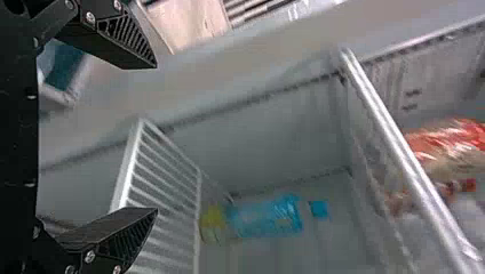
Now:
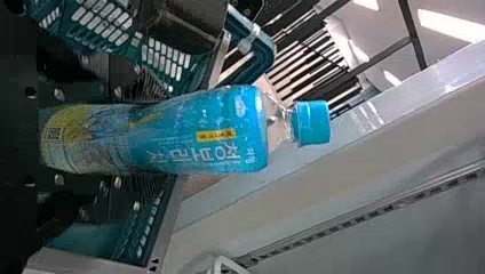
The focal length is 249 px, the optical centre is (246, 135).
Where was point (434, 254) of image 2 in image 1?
[296, 138]
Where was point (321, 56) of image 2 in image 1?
out of view
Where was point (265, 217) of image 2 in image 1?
[182, 91]
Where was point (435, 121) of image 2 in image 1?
[297, 34]
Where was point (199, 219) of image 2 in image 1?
[130, 86]
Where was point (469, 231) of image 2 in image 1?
[317, 123]
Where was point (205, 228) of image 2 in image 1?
[134, 95]
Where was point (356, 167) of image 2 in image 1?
[247, 59]
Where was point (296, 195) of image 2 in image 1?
[205, 76]
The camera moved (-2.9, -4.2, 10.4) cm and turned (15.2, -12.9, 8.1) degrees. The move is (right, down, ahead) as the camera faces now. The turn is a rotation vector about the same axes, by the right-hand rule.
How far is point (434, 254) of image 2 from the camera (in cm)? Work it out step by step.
Same point in image 1: (296, 138)
Lens distortion: small
Without the rotation = (296, 138) rotated by (-15.2, 12.9, -8.1) degrees = (366, 196)
Shift in x = 366 - 434 = -68 px
Pixels from centre = 366 - 246 = 120 px
Depth = (focal length · move right - pixels from centre · move ahead) / shift = (249 · (-2.9) - 120 · 10.4) / (-68) = (-722.1 - 1248) / (-68) = -1970.1 / (-68) = 29.0 cm
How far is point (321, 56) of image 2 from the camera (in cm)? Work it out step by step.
Same point in image 1: out of view, so can't triangulate
Depth by eye ≈ 349.4 cm
